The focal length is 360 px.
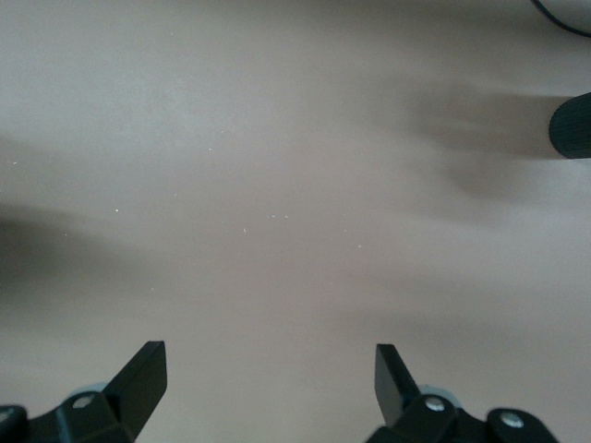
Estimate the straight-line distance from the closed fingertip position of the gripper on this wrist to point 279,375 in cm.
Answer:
51.6

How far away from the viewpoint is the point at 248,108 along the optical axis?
1.889 feet

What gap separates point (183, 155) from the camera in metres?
0.590

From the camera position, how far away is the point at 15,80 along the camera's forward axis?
0.586m

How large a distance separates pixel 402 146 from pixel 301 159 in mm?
163

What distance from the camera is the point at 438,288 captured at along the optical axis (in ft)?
1.973

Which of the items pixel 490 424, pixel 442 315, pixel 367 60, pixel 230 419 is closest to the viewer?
pixel 490 424

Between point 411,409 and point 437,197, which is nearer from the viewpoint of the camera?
point 411,409

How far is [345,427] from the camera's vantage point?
642 mm

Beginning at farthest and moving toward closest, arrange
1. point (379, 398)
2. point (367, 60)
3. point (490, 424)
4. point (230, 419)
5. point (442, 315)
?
point (230, 419)
point (442, 315)
point (367, 60)
point (379, 398)
point (490, 424)

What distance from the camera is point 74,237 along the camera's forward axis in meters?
0.616

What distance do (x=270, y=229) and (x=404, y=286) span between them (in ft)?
0.811

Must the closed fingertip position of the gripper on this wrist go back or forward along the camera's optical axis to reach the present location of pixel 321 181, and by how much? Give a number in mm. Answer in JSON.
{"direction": "forward", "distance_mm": 422}

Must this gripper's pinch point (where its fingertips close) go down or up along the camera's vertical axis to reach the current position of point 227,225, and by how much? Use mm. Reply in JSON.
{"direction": "up", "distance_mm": 55}

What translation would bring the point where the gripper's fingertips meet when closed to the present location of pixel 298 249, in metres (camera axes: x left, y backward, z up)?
(-0.012, -0.439, 0.015)

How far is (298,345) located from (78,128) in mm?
524

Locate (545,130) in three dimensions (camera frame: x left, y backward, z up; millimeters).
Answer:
(-393, -561, 147)

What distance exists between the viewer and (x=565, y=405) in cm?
61.8

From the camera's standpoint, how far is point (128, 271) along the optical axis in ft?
2.034

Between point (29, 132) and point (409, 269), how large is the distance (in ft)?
2.232

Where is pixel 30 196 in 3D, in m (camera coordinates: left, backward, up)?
(0.462, -0.610, 0.046)

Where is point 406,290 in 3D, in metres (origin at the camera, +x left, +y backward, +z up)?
(-0.184, -0.604, -0.114)

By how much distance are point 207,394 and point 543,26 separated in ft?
2.701

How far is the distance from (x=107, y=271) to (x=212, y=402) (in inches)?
11.88

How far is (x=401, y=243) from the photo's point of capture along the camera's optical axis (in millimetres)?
594

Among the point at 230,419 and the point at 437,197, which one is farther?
the point at 230,419
